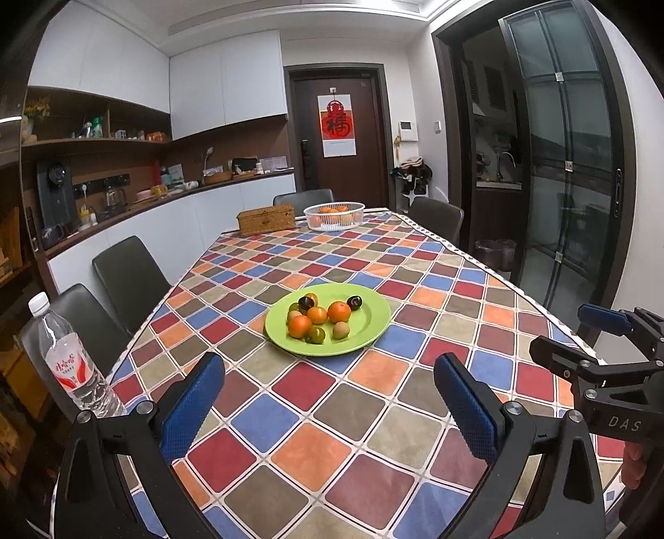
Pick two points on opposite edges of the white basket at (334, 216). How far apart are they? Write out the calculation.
True size ≈ 23.6 cm
Edge pixels: (306, 219), (363, 214)
Size in pixels = √((363 - 306)² + (219 - 214)²) = 57 px
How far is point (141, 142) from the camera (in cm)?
132.5
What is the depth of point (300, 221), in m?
1.241
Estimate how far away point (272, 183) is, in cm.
198.4
